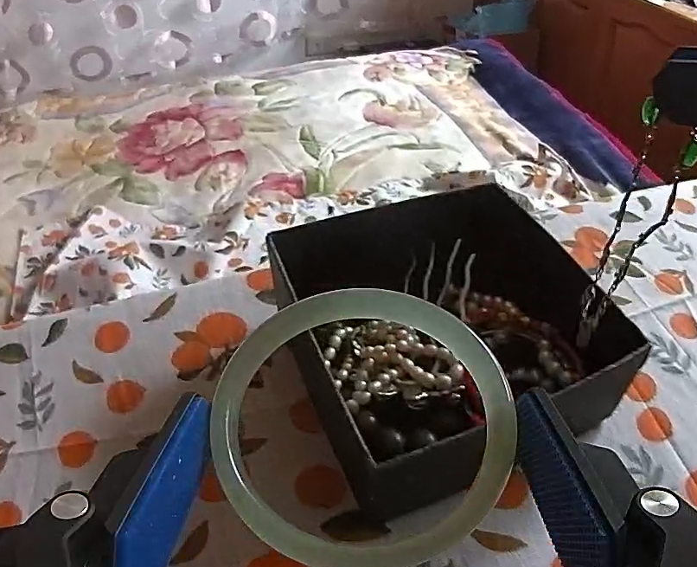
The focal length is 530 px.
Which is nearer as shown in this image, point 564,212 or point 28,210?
point 564,212

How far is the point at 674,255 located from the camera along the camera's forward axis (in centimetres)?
31.8

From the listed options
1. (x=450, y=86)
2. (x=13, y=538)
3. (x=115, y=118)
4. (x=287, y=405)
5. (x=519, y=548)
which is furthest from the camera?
(x=450, y=86)

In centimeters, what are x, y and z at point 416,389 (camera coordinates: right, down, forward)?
(2.9, 4.6, 22.4)

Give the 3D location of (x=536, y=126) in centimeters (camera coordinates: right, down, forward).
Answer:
(40.5, -33.6, 106.2)

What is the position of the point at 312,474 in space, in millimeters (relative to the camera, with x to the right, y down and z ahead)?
(-16, 82, 219)

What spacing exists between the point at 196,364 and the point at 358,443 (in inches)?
4.85

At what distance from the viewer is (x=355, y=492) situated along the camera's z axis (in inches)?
8.06

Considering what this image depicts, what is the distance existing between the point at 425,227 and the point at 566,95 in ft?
5.659

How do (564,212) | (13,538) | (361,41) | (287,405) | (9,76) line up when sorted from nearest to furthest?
(13,538) → (287,405) → (564,212) → (9,76) → (361,41)

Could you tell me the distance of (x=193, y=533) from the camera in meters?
0.198

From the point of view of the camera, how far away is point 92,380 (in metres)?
0.254

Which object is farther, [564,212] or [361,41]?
[361,41]

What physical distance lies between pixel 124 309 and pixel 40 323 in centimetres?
5.5

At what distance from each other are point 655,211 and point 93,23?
1934 millimetres

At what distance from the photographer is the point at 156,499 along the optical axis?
0.278 ft

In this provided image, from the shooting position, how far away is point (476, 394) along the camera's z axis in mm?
222

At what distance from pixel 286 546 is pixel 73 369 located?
0.672ft

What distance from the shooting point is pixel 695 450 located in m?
0.213

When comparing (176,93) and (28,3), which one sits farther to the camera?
(28,3)

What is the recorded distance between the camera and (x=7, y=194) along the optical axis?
845 millimetres

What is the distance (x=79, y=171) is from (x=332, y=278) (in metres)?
0.873

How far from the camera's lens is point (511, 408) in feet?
0.374
